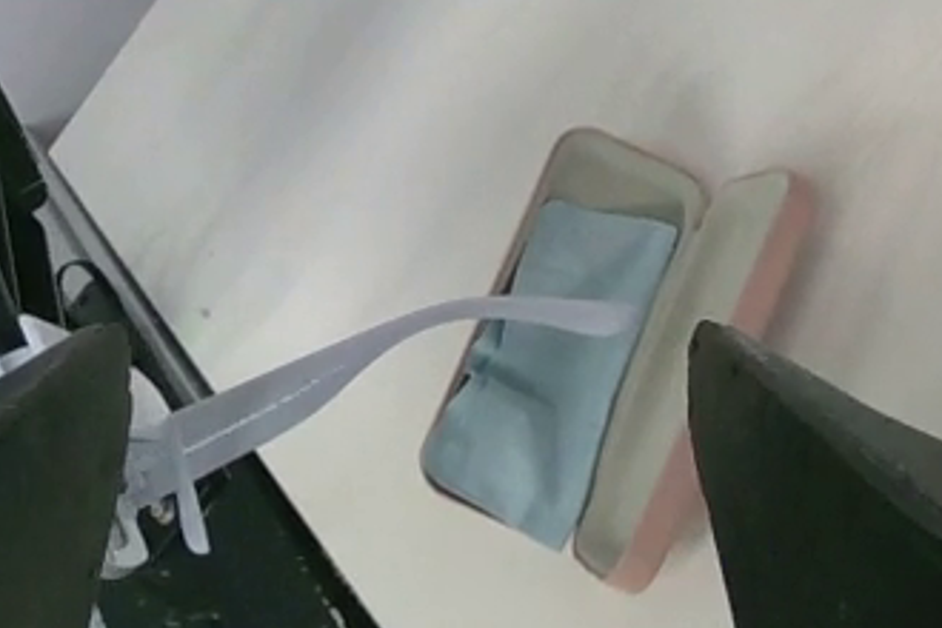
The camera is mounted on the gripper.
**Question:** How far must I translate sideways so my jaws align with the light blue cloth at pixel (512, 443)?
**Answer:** 40 mm to the right

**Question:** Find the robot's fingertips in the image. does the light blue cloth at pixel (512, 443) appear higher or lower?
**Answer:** lower

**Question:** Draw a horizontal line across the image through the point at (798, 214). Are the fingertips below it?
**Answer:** yes

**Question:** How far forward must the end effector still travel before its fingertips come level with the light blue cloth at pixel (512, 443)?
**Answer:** 130 mm

